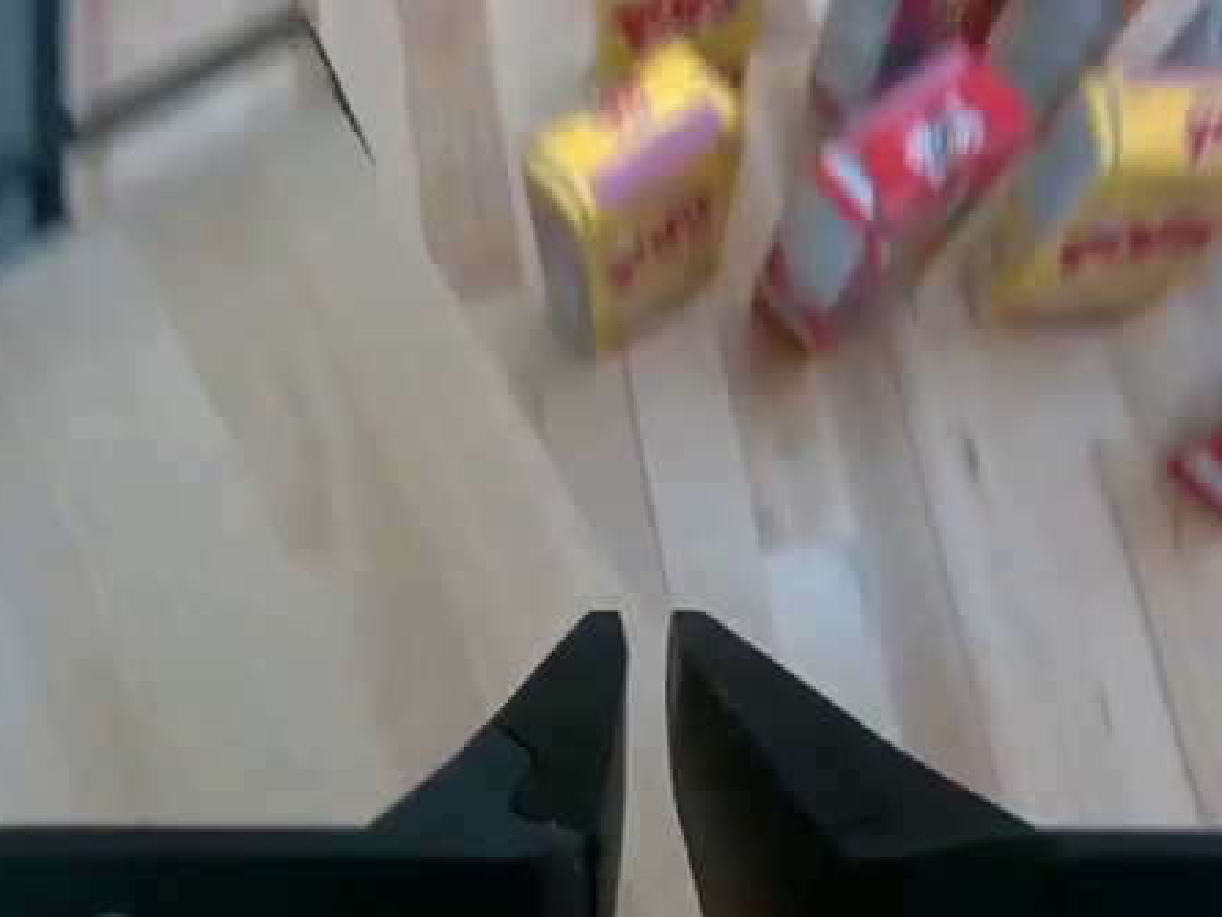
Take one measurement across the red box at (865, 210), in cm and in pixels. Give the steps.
True span ≈ 12.4 cm
Edges: (773, 317), (990, 69)
Span in pixels = √((990 - 773)² + (317 - 69)²) = 330 px
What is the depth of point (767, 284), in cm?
38.8
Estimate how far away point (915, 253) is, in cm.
35.3
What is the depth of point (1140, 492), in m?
0.39
